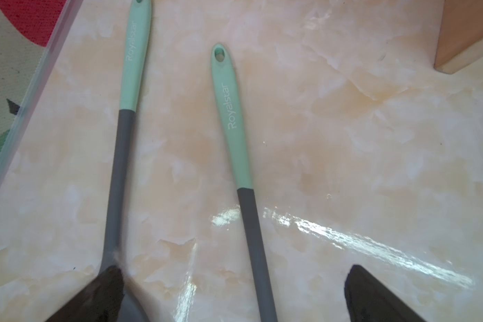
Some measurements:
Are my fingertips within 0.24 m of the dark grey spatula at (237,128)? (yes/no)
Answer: yes
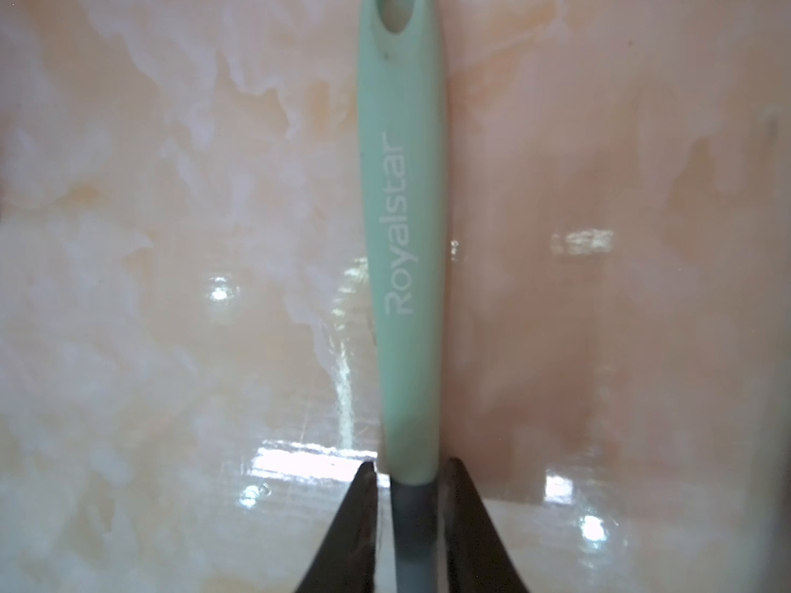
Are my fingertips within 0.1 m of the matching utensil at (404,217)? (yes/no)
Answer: yes
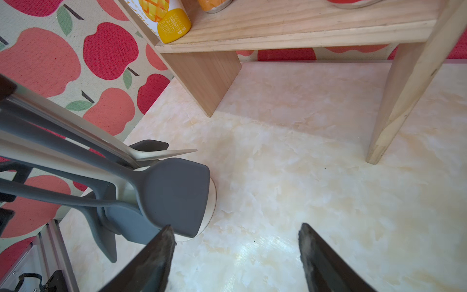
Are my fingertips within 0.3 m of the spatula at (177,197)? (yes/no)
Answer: yes
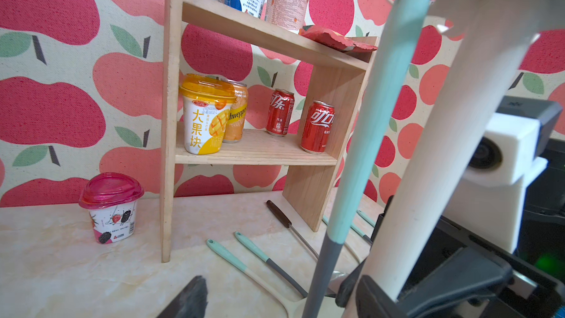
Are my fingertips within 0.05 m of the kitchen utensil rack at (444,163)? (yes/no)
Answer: no
